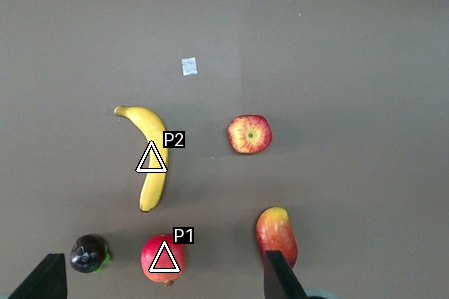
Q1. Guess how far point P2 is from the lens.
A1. 57.9 cm

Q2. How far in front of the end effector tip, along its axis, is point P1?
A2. 37.8 cm

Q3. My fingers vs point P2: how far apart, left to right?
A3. left 5.4 cm

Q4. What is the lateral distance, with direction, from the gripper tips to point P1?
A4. left 3.0 cm

